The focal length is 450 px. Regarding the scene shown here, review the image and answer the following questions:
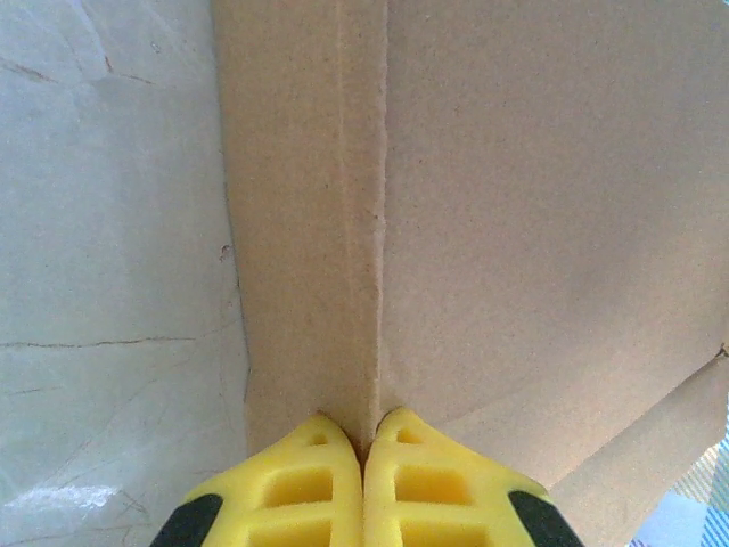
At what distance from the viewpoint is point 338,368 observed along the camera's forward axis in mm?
85

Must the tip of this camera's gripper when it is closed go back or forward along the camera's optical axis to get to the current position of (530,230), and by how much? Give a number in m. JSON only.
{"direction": "forward", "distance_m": 0.024}

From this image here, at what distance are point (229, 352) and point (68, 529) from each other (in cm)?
4.7

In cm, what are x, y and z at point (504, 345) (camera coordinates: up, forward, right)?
(-2.0, 12.4, 4.1)

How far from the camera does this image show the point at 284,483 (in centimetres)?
7.1

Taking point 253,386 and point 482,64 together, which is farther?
point 253,386

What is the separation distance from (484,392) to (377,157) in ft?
0.262

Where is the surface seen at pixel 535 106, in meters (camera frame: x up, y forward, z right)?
(0.039, 0.104, 0.042)

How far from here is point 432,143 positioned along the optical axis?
0.283 ft

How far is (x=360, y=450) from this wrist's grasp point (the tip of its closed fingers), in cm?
1.8

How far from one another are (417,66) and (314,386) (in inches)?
2.54

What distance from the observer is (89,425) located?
8.9 centimetres

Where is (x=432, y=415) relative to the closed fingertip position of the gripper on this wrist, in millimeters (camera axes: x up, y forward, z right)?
(1, 17, 18)

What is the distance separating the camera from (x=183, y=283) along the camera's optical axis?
0.099 meters

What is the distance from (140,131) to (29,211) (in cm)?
2.5

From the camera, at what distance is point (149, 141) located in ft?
0.293

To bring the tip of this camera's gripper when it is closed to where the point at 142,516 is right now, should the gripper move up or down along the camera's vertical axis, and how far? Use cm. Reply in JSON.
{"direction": "down", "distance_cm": 2.0}

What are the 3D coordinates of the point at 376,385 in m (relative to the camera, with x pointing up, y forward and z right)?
(-0.020, 0.082, 0.003)

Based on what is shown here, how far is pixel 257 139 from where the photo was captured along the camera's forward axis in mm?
88

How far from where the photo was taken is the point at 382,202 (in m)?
0.076

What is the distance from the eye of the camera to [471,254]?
10.3 cm

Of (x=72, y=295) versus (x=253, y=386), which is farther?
(x=253, y=386)

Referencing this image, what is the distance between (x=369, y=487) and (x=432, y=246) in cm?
4.9

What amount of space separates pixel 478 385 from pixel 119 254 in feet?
0.306
